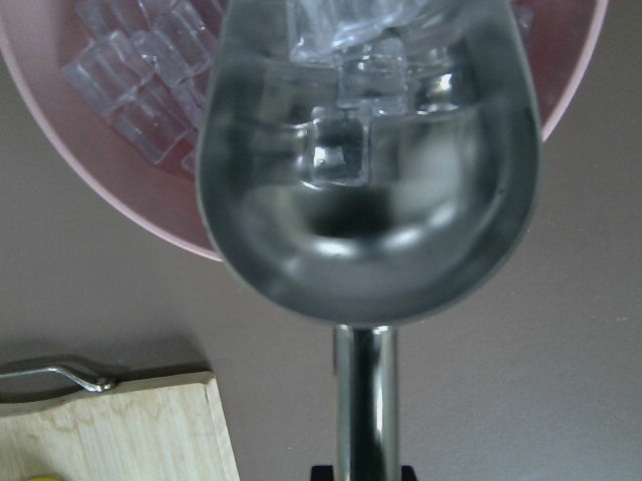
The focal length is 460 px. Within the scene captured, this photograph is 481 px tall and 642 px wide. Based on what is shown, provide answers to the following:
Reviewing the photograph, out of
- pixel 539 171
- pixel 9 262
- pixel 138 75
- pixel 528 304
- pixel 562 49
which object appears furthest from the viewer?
pixel 9 262

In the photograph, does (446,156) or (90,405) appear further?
(90,405)

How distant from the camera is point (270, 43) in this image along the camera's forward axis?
0.146 metres

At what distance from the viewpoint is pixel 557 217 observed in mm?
246

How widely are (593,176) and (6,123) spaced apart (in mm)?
325

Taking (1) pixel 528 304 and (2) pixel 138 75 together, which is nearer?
(2) pixel 138 75

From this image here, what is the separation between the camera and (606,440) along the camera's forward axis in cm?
26.3

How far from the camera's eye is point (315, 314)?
12.1 centimetres

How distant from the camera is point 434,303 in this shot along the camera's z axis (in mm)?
120

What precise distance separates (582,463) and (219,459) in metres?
0.209

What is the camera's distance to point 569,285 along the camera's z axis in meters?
0.251

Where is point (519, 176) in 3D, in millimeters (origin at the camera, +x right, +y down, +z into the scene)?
(54, -17, 127)

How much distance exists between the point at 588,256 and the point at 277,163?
0.191 m

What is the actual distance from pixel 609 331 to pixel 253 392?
0.668 feet

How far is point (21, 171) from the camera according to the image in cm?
26.9

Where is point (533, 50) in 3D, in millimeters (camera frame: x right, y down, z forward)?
(77, -69, 168)

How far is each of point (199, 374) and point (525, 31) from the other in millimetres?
237

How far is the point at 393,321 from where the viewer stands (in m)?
0.117

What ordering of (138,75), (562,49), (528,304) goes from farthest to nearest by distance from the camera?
(528,304) → (138,75) → (562,49)

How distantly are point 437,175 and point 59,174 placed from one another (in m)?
0.228

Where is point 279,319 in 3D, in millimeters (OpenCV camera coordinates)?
(-25, 46, 269)

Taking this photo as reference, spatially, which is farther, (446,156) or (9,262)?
(9,262)

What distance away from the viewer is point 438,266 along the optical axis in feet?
0.411
